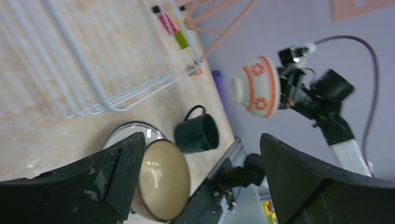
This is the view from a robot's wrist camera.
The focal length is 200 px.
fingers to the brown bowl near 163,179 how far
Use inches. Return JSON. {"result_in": 10.2}
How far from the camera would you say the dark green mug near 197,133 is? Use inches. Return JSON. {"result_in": 18.0}
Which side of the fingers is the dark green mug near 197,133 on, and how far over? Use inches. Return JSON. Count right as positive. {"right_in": -0.3}
